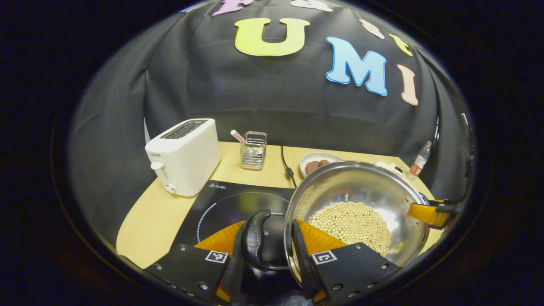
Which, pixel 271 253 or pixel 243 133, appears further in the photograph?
pixel 243 133

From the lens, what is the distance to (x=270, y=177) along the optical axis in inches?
17.13

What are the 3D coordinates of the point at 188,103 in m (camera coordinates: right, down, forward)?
(-0.411, -0.294, 0.524)

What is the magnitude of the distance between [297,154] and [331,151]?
0.603 ft

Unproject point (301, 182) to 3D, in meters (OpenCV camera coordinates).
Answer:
(0.037, 0.039, 0.174)

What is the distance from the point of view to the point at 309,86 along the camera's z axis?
1.640 feet

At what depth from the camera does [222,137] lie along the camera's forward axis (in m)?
0.648

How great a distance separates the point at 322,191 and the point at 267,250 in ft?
0.476

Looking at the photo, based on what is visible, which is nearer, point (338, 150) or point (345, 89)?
point (345, 89)

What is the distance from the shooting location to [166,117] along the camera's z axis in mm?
539

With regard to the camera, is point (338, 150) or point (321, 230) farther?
point (338, 150)

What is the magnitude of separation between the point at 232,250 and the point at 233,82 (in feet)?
2.024

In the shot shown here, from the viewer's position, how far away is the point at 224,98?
527 millimetres

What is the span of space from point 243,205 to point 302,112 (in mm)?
496

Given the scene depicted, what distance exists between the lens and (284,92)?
51.8 cm

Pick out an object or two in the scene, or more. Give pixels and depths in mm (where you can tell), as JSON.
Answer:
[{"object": "black cord", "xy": [288, 169]}, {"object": "flat black induction cooktop", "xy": [225, 208], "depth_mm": 260}, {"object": "small wire-mesh holder", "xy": [253, 149]}, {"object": "round stainless-steel pot", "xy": [361, 199], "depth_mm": 216}, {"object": "white two-slot toaster", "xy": [185, 154], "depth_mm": 274}]

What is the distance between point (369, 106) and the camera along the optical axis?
0.511m

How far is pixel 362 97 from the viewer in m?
0.490
